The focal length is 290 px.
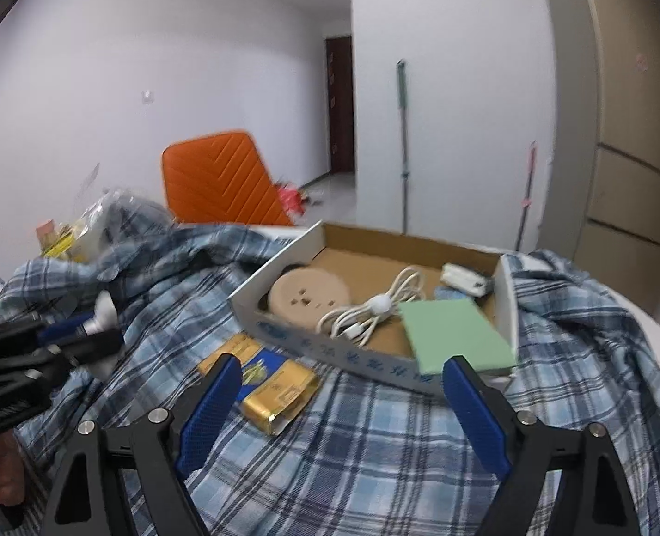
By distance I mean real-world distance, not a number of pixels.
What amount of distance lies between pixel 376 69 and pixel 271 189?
30.28 inches

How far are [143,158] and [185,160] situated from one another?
3.447ft

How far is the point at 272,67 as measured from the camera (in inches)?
94.11

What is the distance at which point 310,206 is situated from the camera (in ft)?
9.607

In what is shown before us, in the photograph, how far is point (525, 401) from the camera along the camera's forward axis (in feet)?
0.557

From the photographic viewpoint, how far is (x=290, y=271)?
29.1cm

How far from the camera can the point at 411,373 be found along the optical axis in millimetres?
184

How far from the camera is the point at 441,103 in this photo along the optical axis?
104.2cm

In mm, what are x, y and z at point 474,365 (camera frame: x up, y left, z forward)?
(-60, -90, 154)

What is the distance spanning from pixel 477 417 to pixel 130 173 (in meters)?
1.922

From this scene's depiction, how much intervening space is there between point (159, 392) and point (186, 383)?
0.028 meters

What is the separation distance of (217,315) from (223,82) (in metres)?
2.376

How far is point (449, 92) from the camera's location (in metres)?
1.000

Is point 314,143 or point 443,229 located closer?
point 443,229

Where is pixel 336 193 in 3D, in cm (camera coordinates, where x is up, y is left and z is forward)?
(87.4, -7.5, 327.5)

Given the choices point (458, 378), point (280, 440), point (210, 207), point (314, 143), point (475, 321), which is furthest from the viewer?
point (314, 143)

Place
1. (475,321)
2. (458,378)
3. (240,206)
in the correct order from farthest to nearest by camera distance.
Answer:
1. (240,206)
2. (475,321)
3. (458,378)

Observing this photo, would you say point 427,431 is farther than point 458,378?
Yes

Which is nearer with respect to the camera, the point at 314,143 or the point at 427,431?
the point at 427,431

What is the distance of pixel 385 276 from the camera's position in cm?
32.9

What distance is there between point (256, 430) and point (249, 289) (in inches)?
5.29

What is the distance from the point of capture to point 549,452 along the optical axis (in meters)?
0.046

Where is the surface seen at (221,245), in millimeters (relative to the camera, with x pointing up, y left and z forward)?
(29, 134, 332)
